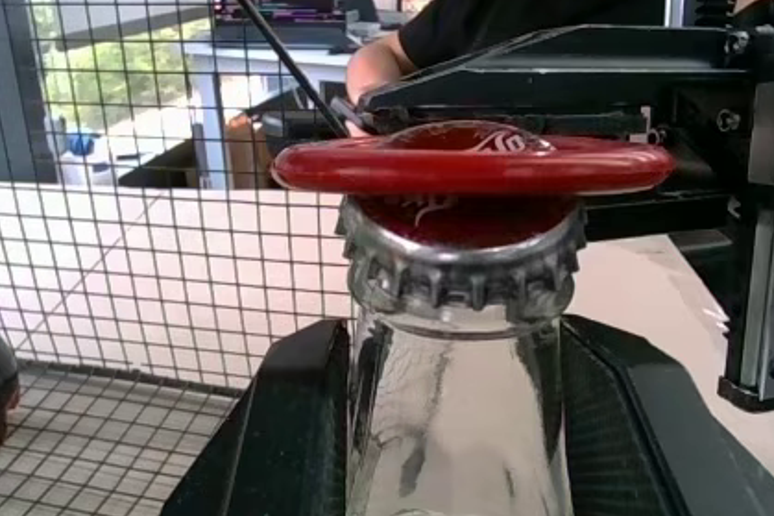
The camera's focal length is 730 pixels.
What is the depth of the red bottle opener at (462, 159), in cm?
8.1
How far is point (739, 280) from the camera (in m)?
0.136
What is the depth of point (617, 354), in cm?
8.2
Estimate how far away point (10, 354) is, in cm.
31.0
